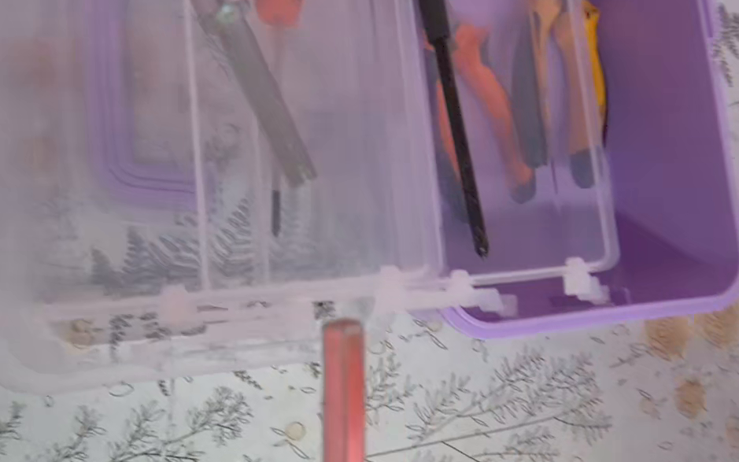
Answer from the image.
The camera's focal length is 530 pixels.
Input: Calculate the distance from point <233, 16> to point <119, 146>.
a: 1.220 meters
b: 0.271 meters
c: 0.576 meters
d: 0.128 meters
Output: d: 0.128 meters
Input: How far is point <119, 146> from me, looking through this camera?
a: 0.248 meters
b: 0.432 meters
Output: a: 0.248 meters
Input: Is point <710, 431> farther from the camera than point <171, 390>?
a: Yes
b: No
Output: a: Yes
